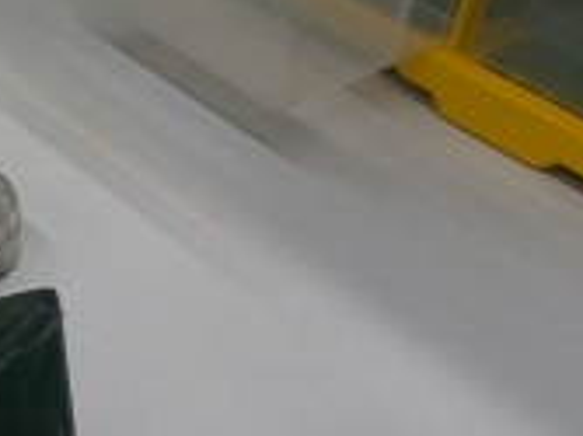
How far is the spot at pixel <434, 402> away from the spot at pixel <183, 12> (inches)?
About 6.5 inches
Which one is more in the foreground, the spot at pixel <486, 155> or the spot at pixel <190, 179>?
The spot at pixel <190, 179>
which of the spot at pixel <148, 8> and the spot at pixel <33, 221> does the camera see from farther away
The spot at pixel <148, 8>
